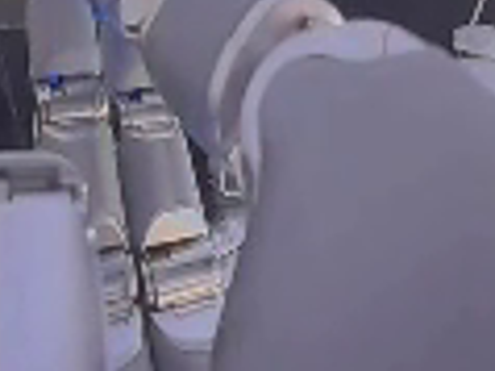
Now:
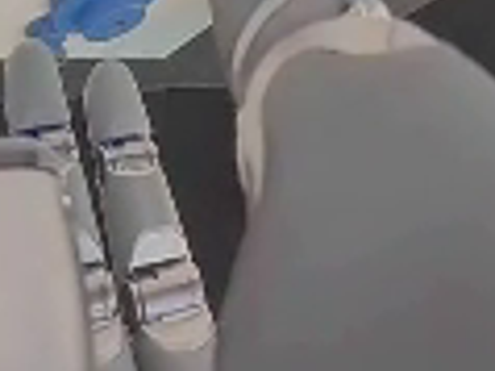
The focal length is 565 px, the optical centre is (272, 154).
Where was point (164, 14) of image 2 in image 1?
out of view
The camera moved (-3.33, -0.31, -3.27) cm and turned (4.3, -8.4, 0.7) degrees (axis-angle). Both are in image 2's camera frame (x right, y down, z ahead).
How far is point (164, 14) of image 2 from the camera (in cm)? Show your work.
In image 1: out of view, so can't triangulate
Estimated depth ≈ 37.4 cm
